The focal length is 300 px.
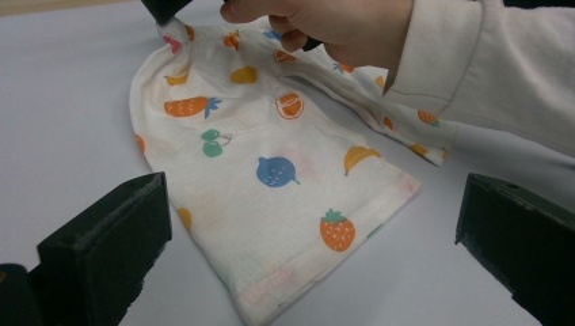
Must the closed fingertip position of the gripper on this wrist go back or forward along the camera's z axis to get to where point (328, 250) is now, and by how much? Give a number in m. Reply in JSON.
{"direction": "forward", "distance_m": 0.065}

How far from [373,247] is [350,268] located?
0.075 feet

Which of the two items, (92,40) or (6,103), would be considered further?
(92,40)

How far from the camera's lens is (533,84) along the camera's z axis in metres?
0.189

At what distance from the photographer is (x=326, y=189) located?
0.695 ft

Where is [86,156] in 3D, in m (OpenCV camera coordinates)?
(-0.134, -0.004, 0.195)

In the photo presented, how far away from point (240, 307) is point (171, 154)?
0.374 ft

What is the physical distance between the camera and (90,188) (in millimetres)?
180

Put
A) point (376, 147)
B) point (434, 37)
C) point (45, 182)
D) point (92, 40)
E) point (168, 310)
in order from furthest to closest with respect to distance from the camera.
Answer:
point (92, 40), point (376, 147), point (434, 37), point (45, 182), point (168, 310)

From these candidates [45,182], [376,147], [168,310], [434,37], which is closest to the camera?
[168,310]

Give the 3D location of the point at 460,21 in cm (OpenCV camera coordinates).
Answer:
(11.6, -9.5, 19.6)

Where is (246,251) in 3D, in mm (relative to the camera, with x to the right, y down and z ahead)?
(-24, 51, 169)

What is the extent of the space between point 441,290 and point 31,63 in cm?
35.8

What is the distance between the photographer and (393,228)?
0.202m

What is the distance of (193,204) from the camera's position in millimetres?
183

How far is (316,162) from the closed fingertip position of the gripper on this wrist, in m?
0.114

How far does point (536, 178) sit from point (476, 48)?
0.155 meters

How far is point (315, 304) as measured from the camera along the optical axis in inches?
6.26

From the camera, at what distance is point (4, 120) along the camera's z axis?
203mm

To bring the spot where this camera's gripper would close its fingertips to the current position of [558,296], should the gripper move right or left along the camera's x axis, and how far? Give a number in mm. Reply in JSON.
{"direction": "right", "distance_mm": 47}

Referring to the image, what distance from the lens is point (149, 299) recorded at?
14.5 centimetres

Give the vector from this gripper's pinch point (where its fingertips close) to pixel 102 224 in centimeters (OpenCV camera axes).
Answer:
(-4.7, 0.5, -5.4)

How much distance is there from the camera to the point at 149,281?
0.150 m

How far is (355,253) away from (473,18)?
0.172m

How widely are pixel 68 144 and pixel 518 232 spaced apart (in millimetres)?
244

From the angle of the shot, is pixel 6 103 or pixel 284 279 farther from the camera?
pixel 6 103
